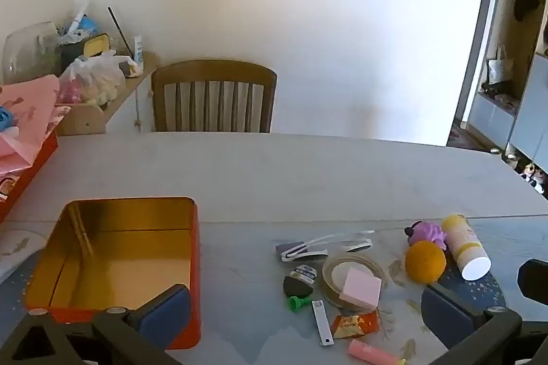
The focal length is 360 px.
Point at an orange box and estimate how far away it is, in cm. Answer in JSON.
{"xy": [118, 251], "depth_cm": 42.5}
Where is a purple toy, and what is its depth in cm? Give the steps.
Position in the image: (421, 231)
Edge pixels: (404, 231), (446, 237)
Span in pixels = sqrt((446 - 404)^2 + (237 - 231)^2) = 42 px
True span: about 5.9 cm
Distance from the camera = focal length * true span / span in pixels = 360 * 5.9 / 42 = 50.6 cm
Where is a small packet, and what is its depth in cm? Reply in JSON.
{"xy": [354, 326], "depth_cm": 35.1}
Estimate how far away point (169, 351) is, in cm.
31.8
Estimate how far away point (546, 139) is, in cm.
216.7
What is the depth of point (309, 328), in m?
0.37
